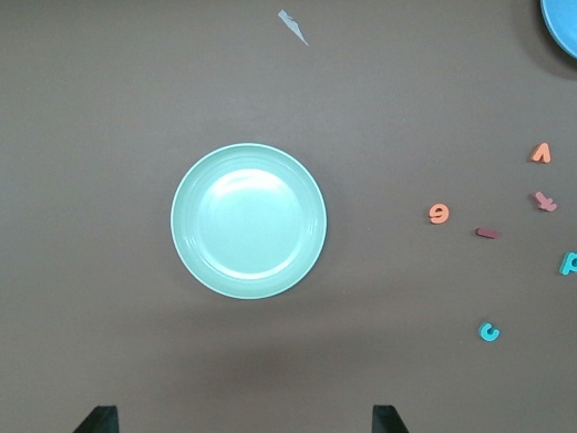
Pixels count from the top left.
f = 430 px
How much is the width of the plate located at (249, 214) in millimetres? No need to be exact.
About 197 mm
